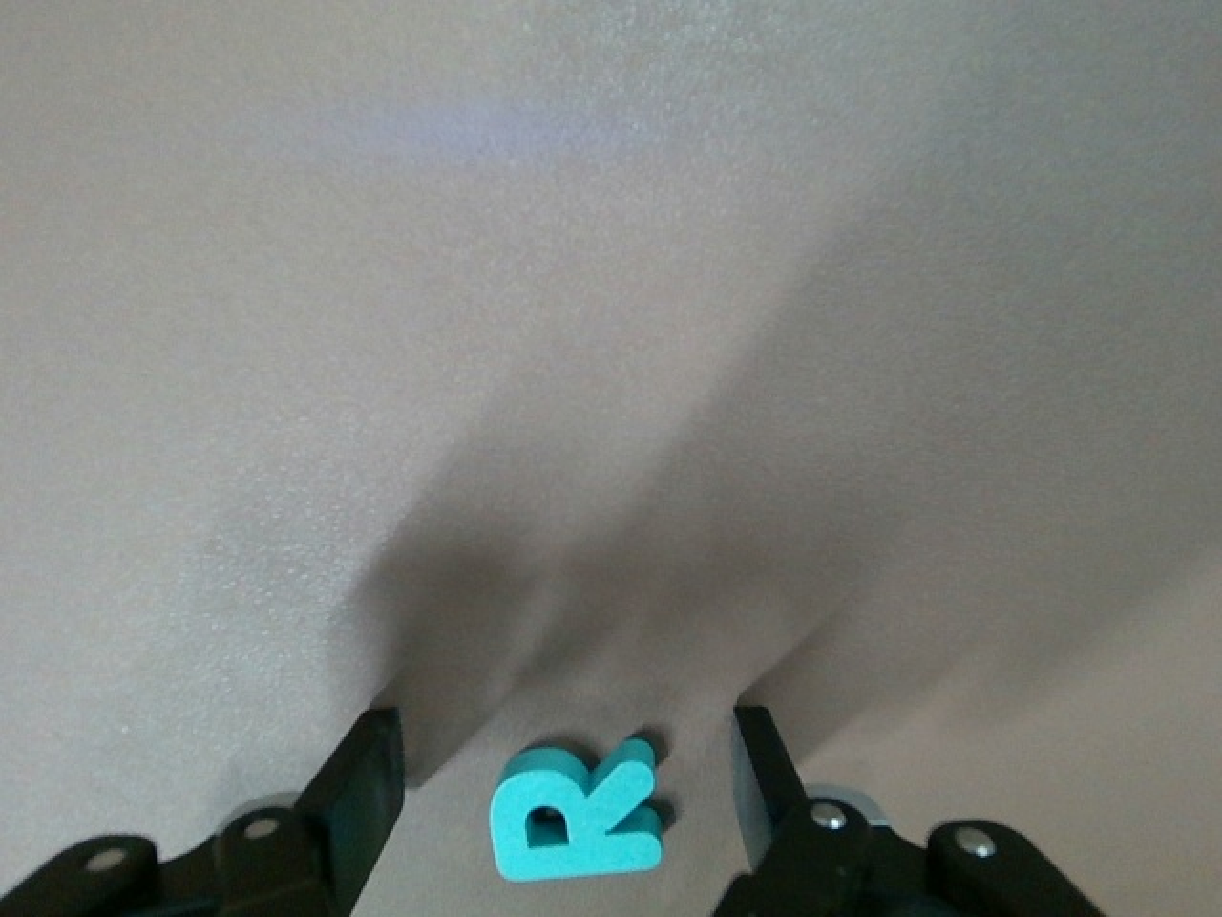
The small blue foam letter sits 156 mm from the camera.
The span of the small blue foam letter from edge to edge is 31 mm.
